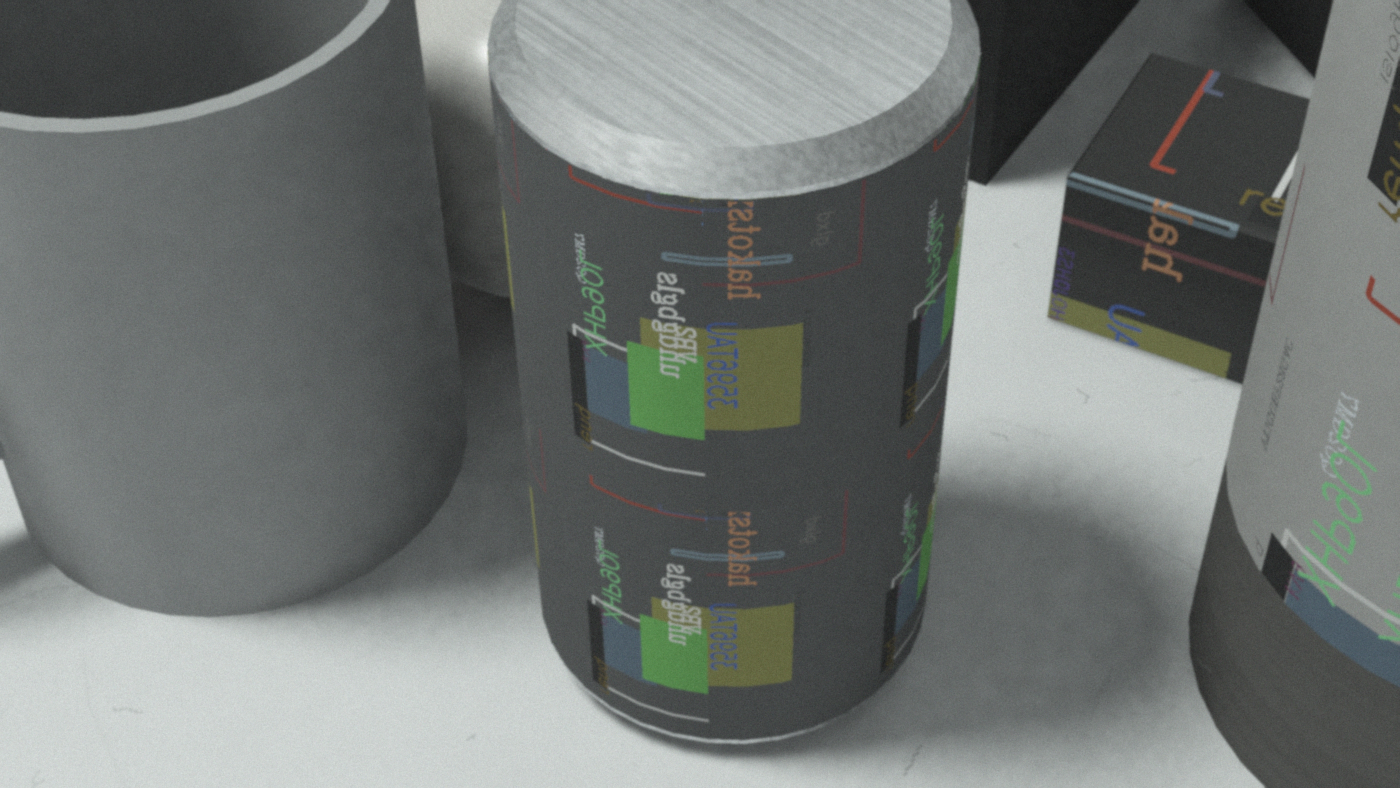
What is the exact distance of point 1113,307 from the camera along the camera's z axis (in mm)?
408

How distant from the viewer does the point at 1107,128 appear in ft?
1.319

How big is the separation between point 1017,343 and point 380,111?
0.148 m

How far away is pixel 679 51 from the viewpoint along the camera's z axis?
0.276 metres

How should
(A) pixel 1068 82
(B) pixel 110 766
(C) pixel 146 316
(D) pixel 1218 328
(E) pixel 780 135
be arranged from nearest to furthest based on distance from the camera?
(E) pixel 780 135 < (C) pixel 146 316 < (B) pixel 110 766 < (D) pixel 1218 328 < (A) pixel 1068 82

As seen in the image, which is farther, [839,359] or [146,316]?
[146,316]

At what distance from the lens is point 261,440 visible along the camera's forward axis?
0.340m

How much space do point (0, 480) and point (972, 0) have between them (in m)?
0.207

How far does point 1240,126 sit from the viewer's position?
402 millimetres

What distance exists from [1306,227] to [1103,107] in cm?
18.5

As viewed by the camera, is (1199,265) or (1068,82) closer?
(1199,265)

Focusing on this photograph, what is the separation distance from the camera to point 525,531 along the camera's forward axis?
1.249 ft

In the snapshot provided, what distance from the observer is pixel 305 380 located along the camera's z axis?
1.105ft

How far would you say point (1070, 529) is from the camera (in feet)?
1.245

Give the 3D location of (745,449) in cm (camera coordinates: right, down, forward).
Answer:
(0.6, 0.8, 29.4)

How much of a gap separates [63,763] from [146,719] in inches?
0.58

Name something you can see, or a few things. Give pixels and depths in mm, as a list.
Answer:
- can (733, 339): 279 mm

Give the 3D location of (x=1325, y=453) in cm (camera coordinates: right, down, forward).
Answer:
(8.6, 0.8, 29.3)
